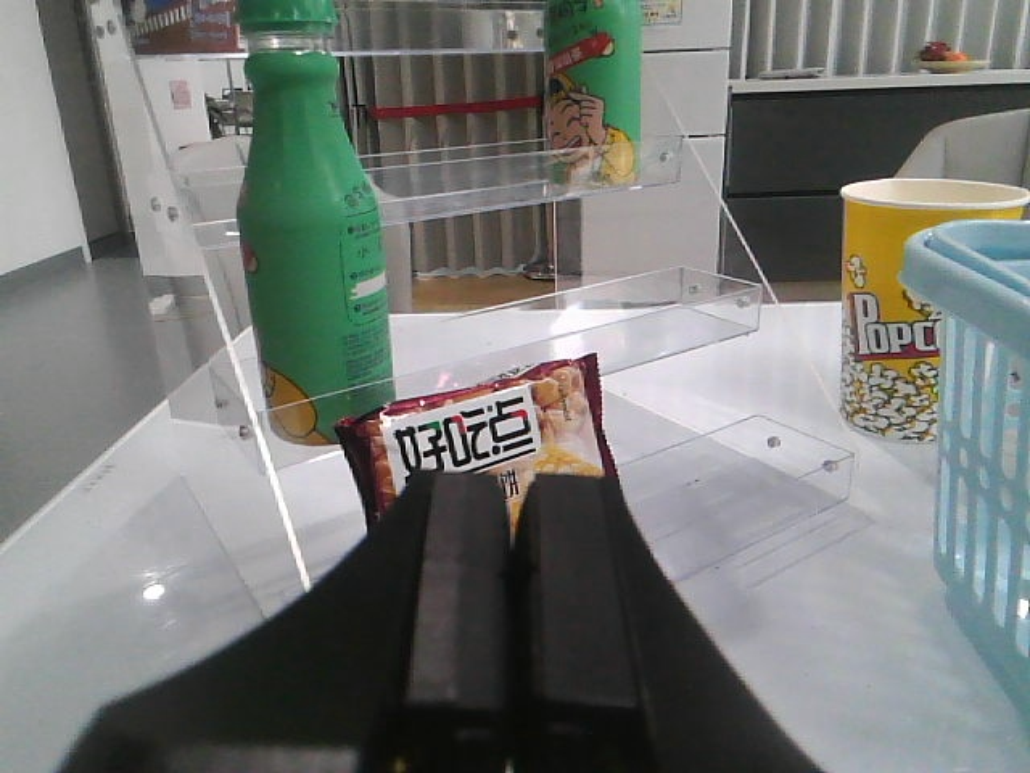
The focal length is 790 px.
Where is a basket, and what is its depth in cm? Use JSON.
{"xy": [968, 266], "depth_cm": 32.7}
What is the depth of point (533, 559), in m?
0.09
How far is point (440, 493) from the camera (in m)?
0.10
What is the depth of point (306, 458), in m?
0.38
